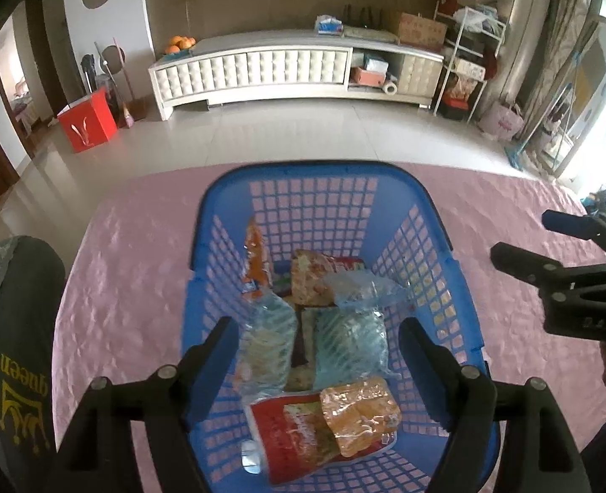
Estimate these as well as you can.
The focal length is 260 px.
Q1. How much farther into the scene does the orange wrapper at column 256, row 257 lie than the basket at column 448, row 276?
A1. Approximately 5.6 cm.

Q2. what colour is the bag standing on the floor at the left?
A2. the bag on the floor is red.

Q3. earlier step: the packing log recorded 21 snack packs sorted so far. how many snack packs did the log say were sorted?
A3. 21 snack packs

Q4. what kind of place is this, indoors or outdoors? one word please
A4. indoors

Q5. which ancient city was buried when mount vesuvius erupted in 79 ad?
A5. the roman city of pompeii was buried by the eruption.

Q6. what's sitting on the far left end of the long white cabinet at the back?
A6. it looks like a pile of round orange fruit.

